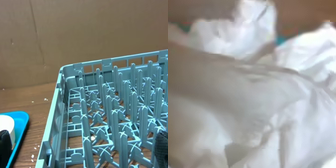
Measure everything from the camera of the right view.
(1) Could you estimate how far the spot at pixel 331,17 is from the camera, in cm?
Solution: 26.4 centimeters.
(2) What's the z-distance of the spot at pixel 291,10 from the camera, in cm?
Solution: 25.4 centimeters.
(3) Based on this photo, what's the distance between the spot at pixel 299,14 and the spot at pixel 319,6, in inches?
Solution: 0.7 inches.
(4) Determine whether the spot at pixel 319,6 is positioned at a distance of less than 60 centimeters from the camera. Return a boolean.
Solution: True
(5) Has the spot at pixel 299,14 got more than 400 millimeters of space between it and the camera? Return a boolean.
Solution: False
